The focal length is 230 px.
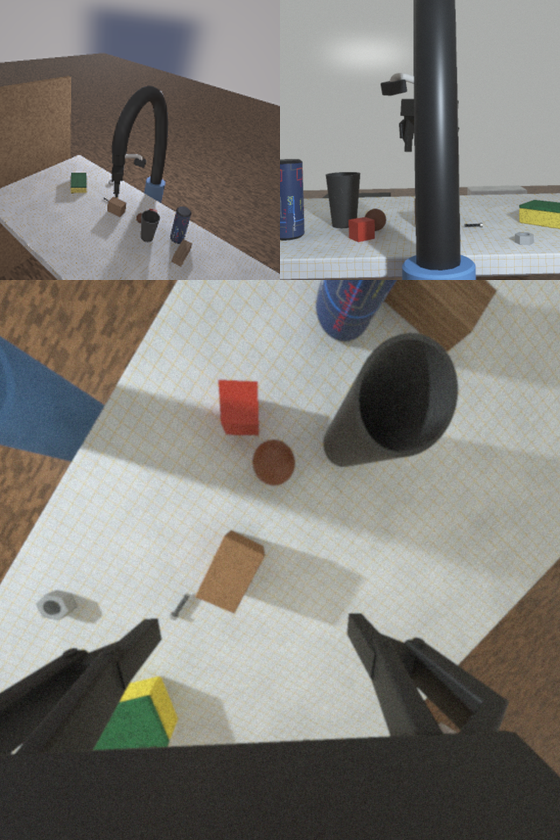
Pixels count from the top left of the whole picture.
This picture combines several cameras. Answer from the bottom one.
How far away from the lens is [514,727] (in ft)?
4.03

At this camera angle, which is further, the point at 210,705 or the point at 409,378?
the point at 210,705

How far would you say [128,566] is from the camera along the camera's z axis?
0.784ft

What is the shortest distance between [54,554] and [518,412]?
1.663ft

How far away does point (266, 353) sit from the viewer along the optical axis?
0.676ft

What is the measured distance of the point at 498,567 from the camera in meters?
0.28

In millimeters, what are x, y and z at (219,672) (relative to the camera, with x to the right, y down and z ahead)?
(-75, 138, 278)

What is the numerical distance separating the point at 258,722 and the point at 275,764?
311mm

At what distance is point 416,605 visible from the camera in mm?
283

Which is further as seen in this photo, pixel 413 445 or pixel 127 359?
pixel 127 359

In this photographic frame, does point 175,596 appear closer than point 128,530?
No

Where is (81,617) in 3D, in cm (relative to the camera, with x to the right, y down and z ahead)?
(-21.6, 6.3, 24.7)

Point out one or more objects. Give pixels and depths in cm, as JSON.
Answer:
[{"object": "box", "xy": [231, 571], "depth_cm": 19.9}, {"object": "cube", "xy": [239, 407], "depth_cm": 18.6}, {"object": "nut", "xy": [52, 608], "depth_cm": 23.6}, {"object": "bolt", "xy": [179, 607], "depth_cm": 24.7}, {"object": "cup", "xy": [395, 402], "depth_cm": 17.7}, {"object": "block", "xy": [441, 303], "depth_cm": 18.4}]

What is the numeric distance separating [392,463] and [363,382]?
104mm

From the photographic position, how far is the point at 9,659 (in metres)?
0.25

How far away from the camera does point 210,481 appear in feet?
0.74

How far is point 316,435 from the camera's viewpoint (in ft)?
0.74

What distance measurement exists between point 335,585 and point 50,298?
1.13m
